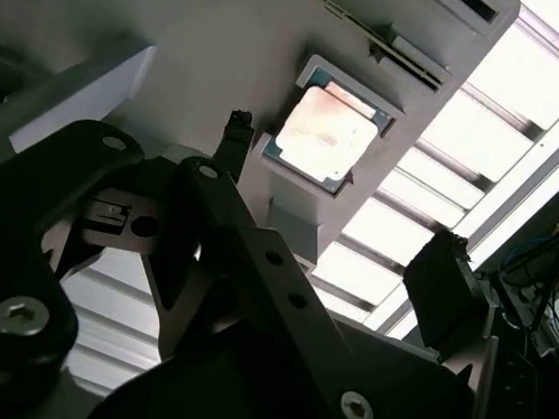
### Estimate, in the real 3D scene, the distance from the spot at (441, 396) to the spot at (207, 362). In m, please.
0.043

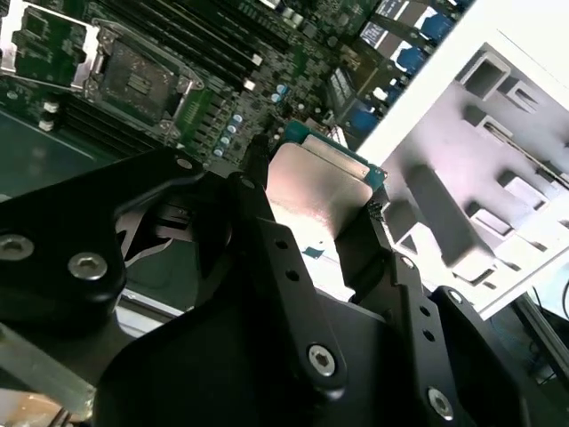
### Estimate, in the real 3D scene, the distance from the spot at (495, 72) to the spot at (96, 396). In m, please.
0.345

